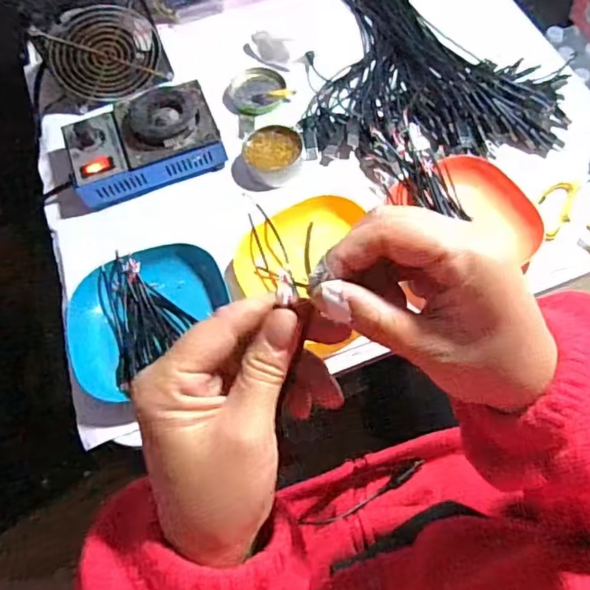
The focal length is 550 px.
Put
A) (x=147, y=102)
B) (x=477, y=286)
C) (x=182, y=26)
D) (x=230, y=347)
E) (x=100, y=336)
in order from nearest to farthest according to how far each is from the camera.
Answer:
1. (x=477, y=286)
2. (x=230, y=347)
3. (x=100, y=336)
4. (x=147, y=102)
5. (x=182, y=26)

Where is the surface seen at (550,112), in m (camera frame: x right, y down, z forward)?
(0.279, -0.199, 0.564)

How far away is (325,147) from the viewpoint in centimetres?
59.7

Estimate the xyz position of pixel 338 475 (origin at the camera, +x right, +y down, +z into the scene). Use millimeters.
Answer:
(41, 158, 493)

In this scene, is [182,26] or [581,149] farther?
[182,26]

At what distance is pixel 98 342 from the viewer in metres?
0.52

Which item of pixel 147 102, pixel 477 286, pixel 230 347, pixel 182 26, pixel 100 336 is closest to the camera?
pixel 477 286

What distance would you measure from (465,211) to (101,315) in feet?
1.17

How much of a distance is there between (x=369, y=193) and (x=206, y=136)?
0.18 m

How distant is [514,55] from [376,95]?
0.574 ft

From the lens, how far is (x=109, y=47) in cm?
61.5

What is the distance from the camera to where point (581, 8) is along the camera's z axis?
3.173ft

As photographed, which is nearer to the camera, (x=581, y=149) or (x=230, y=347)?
(x=230, y=347)

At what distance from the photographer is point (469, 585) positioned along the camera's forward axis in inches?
12.15

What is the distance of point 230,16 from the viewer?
0.72 m

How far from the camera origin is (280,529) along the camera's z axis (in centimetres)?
28.1

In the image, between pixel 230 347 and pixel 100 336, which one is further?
pixel 100 336

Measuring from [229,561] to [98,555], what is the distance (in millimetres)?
60

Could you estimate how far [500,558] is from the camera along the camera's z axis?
32.2 centimetres

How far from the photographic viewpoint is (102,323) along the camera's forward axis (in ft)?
1.74

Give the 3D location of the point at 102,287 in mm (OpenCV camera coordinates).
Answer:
(-172, -8, 539)

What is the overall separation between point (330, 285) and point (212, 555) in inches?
4.99

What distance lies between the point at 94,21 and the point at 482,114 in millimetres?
413
